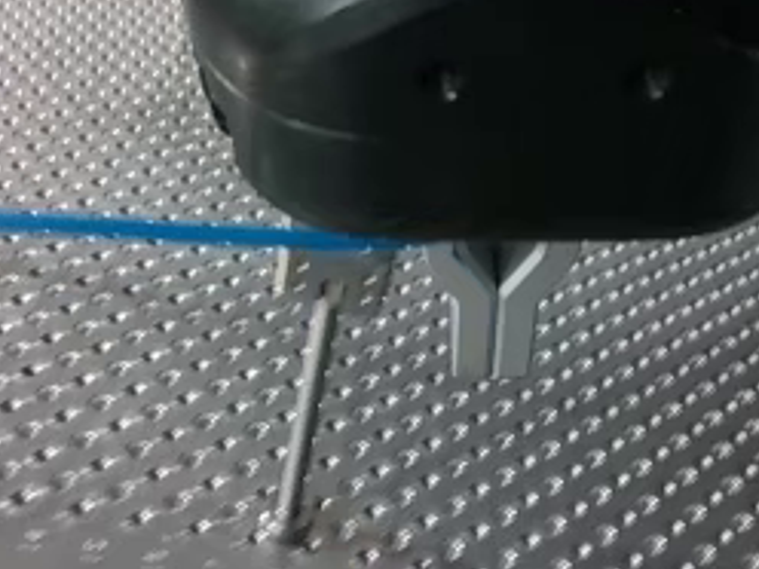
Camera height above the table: 270 millimetres
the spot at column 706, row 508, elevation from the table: 0 millimetres
